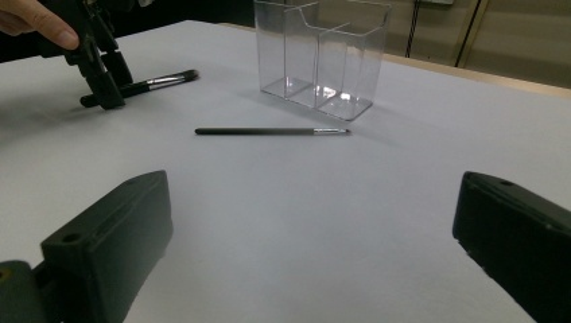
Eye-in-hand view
Is the point at (61, 166) at a shallower depth than the point at (371, 285)?

no

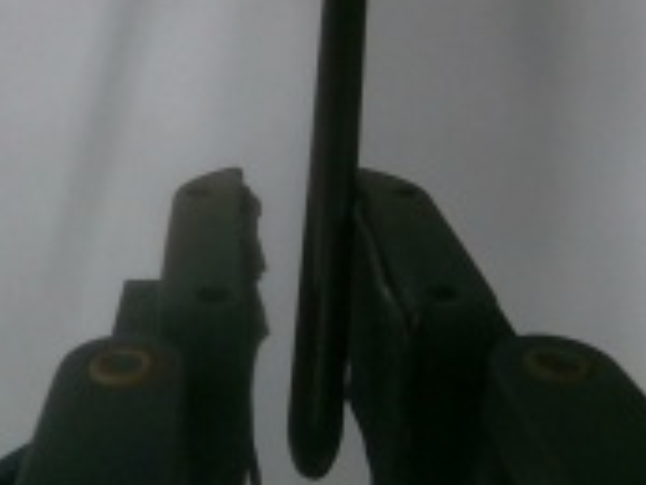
Is the point at (143, 423) at a shallower depth than the point at (76, 188)?

yes

